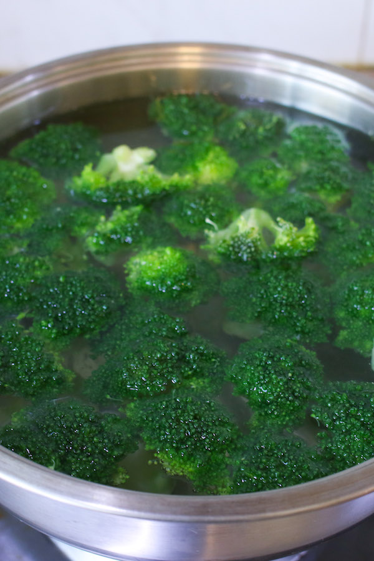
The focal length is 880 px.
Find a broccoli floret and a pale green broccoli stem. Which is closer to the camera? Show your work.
Broccoli floret: at (157, 369), depth ≈ 38.2 cm
Pale green broccoli stem: at (125, 163), depth ≈ 47.3 cm
Depths: 38.2 < 47.3
Closer to the camera: broccoli floret
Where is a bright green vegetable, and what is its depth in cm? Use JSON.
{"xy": [124, 179], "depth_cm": 46.5}
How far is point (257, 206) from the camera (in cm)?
46.1
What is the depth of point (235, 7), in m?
0.618
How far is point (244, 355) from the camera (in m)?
0.392
